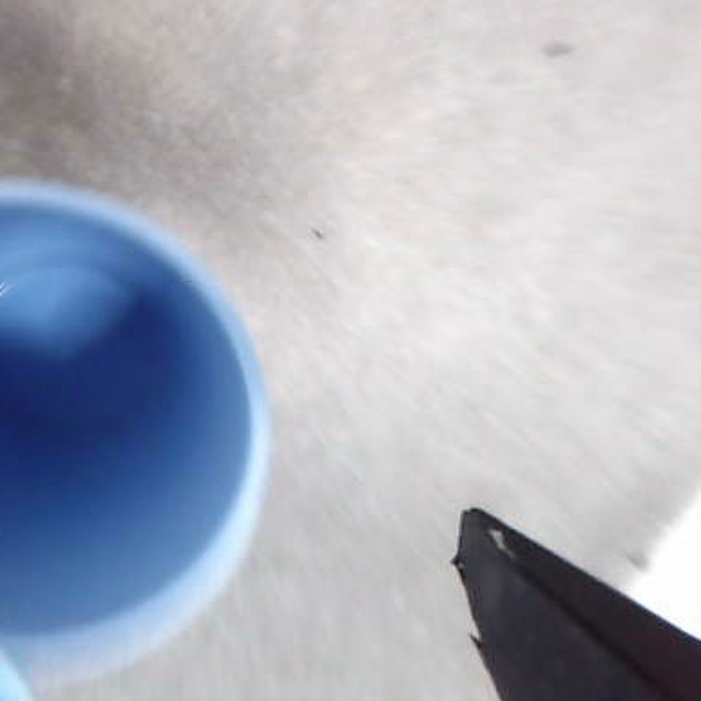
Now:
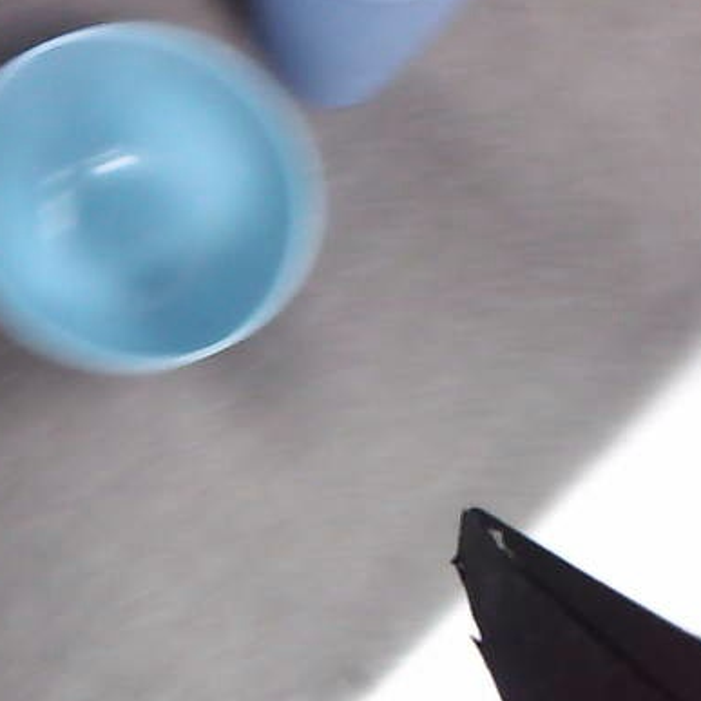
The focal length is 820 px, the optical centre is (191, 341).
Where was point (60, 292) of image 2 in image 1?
out of view
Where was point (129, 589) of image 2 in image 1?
out of view
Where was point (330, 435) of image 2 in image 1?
out of view
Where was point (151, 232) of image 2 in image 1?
out of view
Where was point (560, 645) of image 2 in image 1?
on the gripper
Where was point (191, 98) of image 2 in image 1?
out of view
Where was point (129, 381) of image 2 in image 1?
out of view
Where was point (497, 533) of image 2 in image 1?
on the gripper
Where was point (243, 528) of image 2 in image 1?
out of view
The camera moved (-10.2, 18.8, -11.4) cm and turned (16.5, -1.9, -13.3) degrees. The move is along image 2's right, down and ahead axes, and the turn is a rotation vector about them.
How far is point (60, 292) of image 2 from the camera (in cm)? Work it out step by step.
Match in image 1: out of view, so can't triangulate
Estimated depth ≈ 30.4 cm
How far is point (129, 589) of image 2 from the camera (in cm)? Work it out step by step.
Match in image 1: out of view, so can't triangulate
Estimated depth ≈ 30.7 cm
